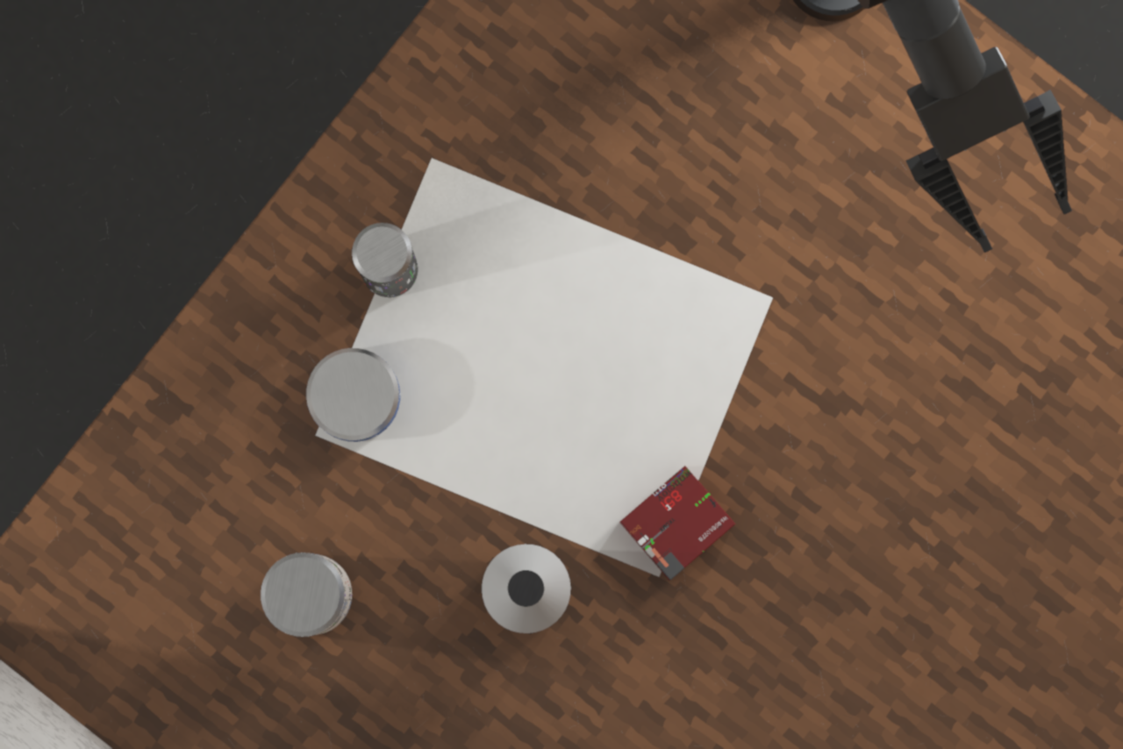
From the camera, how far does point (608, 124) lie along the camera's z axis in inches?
101.70

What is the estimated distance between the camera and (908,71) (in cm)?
259.0

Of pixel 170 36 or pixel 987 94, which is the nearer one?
pixel 987 94

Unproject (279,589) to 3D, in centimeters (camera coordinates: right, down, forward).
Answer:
(-24.9, 19.0, 243.6)

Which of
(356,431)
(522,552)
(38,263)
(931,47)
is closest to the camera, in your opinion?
(931,47)

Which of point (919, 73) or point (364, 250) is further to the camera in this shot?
point (364, 250)

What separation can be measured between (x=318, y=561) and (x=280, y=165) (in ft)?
3.457

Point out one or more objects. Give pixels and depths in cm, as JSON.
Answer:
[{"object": "box", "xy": [677, 523], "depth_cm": 252.6}]

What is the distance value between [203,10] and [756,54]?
1041mm

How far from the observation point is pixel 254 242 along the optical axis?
2.571 metres

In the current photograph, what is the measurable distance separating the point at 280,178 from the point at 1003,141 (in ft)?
3.638

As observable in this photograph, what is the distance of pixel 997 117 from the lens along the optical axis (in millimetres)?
2163

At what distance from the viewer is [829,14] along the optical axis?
8.405 feet

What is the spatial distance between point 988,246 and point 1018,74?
0.383 meters

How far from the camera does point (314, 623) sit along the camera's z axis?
2434mm

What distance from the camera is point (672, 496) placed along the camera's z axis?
2.528 m

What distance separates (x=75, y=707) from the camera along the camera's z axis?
2535mm

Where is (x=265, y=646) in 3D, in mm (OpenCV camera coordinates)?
(-273, 251, 2541)
